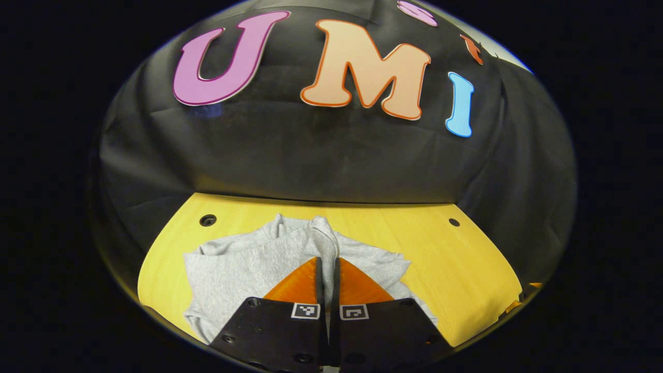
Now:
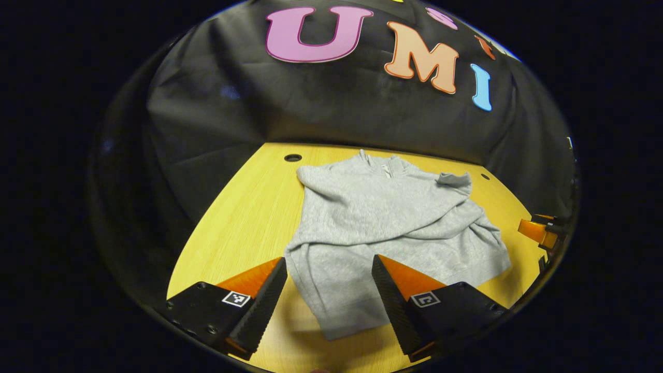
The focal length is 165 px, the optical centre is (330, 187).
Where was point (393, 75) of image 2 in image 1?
[316, 105]
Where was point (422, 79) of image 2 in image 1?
[367, 103]
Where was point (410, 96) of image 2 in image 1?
[349, 131]
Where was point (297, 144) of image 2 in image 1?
[222, 197]
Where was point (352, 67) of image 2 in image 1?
[260, 101]
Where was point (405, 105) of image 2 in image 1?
[340, 146]
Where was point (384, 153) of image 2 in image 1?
[316, 209]
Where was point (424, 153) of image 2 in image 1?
[373, 203]
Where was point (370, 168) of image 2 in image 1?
[271, 247]
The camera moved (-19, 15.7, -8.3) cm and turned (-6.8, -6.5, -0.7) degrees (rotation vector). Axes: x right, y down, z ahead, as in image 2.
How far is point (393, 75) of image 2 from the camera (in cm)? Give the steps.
Match in image 1: (316, 105)
Lens distortion: too large to triangulate
Depth ≈ 39.4 cm
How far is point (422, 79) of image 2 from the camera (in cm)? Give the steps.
Match in image 1: (367, 103)
Lens distortion: too large to triangulate
Depth ≈ 38.5 cm
